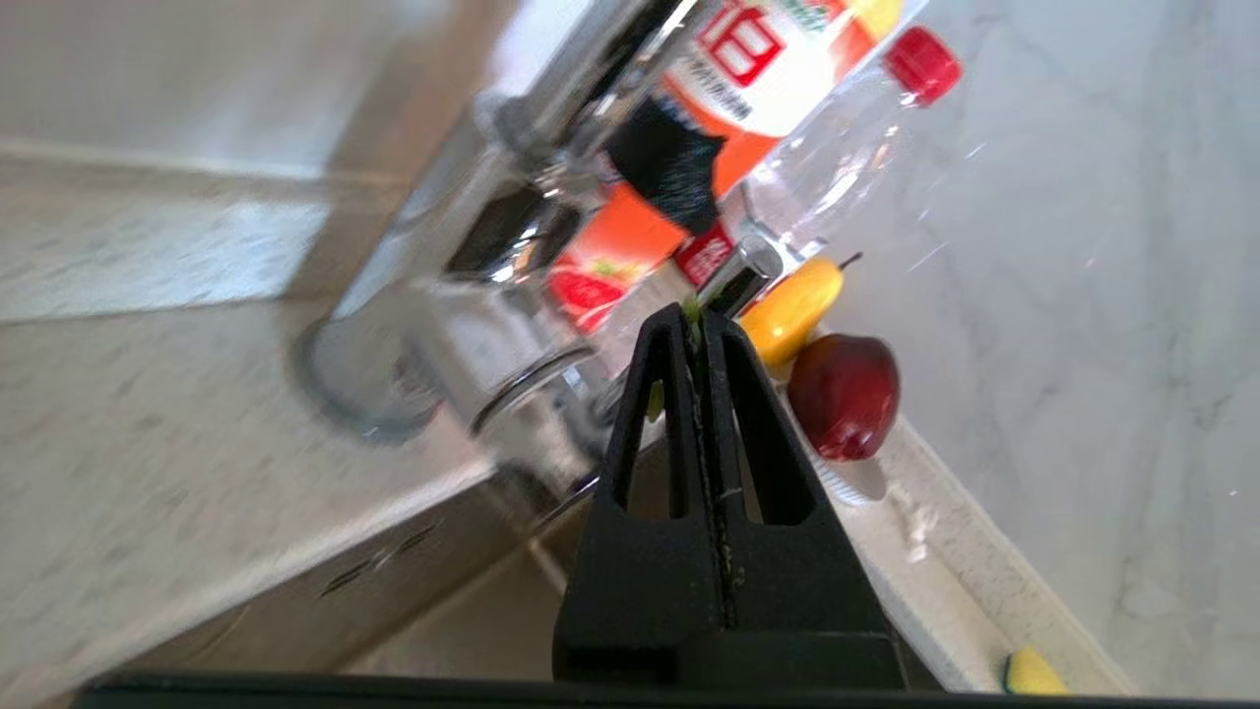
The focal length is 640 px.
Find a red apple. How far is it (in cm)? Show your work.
Position in the image: (847, 380)
Edge pixels: (836, 459), (849, 336)
Span in the image = sqrt((849 - 836)^2 + (459 - 336)^2) = 124 px
Physical span ≈ 8.8 cm
Depth = focal length * physical span / span in the image = 640 * 8.8 / 124 = 45.4 cm
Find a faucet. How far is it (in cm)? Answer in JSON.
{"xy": [444, 331], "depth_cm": 17.4}
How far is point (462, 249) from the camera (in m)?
0.175
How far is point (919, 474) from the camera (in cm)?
49.7
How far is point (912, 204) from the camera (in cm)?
46.7
